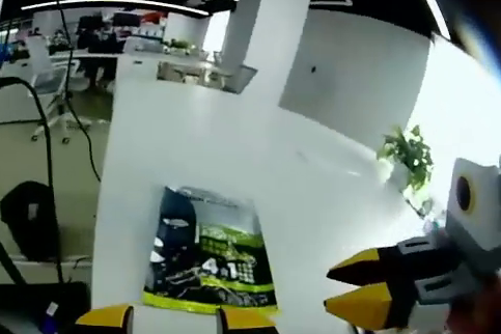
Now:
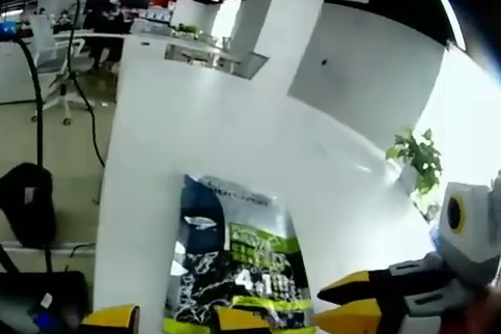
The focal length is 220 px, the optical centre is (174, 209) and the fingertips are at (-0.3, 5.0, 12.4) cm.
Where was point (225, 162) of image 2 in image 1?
[211, 173]
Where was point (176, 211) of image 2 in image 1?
[158, 218]
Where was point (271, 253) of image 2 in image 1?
[236, 246]
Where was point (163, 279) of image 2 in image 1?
[146, 277]
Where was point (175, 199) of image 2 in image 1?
[157, 209]
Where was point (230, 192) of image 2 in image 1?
[204, 198]
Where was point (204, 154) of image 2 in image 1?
[191, 167]
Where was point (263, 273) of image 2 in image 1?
[229, 261]
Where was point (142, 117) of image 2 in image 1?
[133, 138]
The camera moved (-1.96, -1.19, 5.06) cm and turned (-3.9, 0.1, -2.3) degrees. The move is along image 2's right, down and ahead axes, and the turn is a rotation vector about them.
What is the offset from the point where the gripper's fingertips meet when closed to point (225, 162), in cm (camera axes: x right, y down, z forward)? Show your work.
Same point in image 1: (211, 173)
Lens distortion: too large to triangulate
Estimated depth ~ 25.6 cm
Right of the camera ~ 6.2 cm
Down from the camera ~ -5.6 cm
From the fingertips = (right, down, depth) - fingertips = (6.2, -5.6, 25.6) - (-0.3, 5.0, 12.4) = (6.5, -10.6, 13.2) cm
Between the fingers? no
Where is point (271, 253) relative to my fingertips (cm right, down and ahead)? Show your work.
Same point in image 1: (236, 246)
Lens distortion: too large to triangulate
Estimated depth ~ 17.2 cm
Right of the camera ~ 8.3 cm
Down from the camera ~ 3.8 cm
From the fingertips = (right, down, depth) - fingertips = (8.3, 3.8, 17.2) - (-0.3, 5.0, 12.4) = (8.6, -1.2, 4.8) cm
Between the fingers? no
